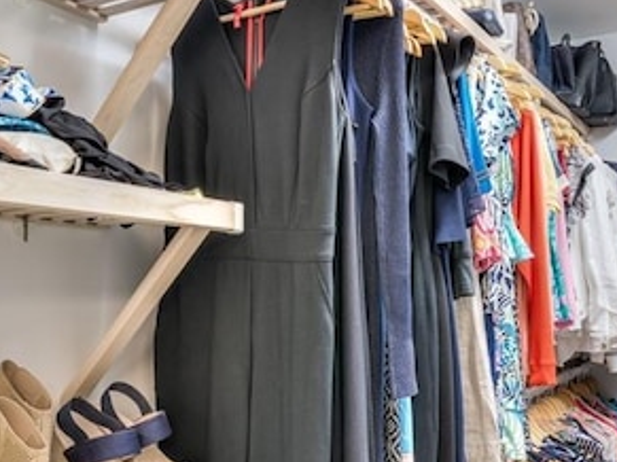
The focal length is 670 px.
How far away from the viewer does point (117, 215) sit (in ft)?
2.85

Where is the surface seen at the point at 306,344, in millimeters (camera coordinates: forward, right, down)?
(1073, 1, 183)

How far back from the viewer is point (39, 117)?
893mm

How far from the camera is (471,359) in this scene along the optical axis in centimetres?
143

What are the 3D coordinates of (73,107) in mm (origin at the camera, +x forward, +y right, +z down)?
(1263, -386, -204)

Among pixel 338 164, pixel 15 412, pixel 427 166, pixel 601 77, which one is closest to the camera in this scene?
pixel 15 412

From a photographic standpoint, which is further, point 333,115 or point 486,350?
point 486,350

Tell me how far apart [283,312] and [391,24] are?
57 cm

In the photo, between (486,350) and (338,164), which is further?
(486,350)

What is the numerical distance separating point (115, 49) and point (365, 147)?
49 cm

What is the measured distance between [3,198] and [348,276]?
0.53 metres

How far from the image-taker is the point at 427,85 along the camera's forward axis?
1.36 metres

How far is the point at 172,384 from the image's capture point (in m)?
1.26

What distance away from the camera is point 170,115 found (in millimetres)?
1348

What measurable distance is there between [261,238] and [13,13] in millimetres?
510

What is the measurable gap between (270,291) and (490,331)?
0.65 meters

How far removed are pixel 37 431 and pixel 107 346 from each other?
0.19 m

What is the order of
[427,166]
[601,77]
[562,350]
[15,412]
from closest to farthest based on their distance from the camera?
[15,412]
[427,166]
[562,350]
[601,77]

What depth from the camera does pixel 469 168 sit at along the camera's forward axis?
1.29 m

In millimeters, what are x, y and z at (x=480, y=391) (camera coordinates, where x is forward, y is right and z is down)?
(1432, 387, 361)

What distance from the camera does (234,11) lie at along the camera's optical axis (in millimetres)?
1284

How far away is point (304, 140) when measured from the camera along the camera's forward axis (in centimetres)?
113
